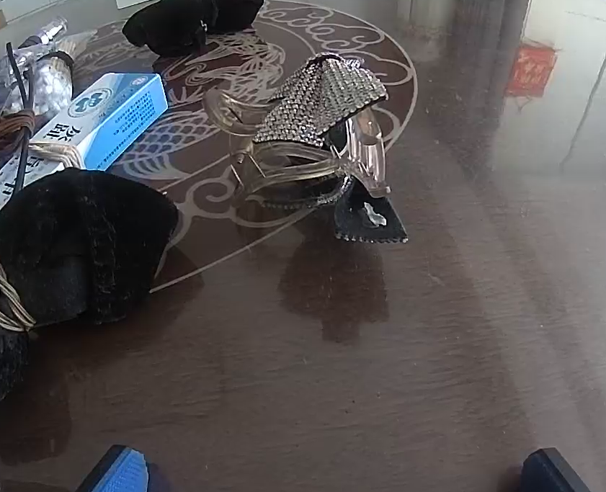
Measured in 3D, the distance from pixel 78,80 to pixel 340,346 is 27.3 cm.
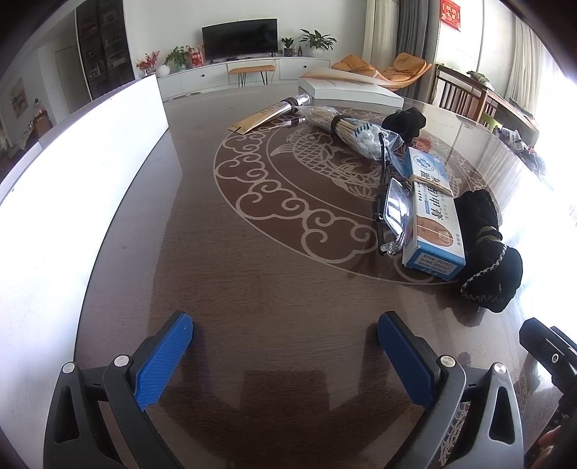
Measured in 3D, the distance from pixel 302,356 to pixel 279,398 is 2.5 cm.
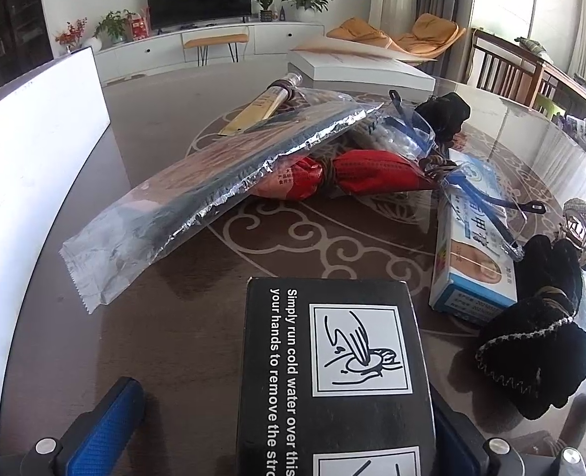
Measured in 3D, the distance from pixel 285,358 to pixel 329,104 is 20.1 cm.
